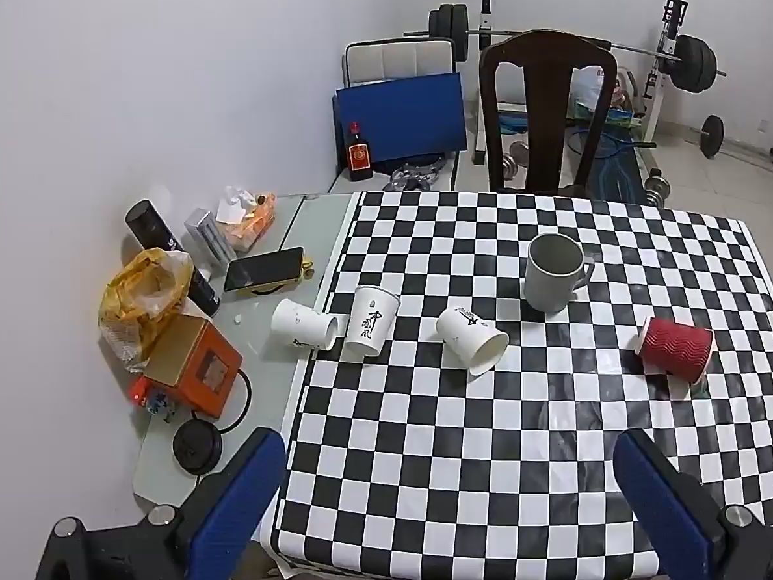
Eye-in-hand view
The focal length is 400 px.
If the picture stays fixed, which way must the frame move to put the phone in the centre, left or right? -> Left
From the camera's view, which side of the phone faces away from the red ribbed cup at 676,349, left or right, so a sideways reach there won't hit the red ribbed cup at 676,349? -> Left
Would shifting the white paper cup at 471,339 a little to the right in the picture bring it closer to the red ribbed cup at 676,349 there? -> Yes
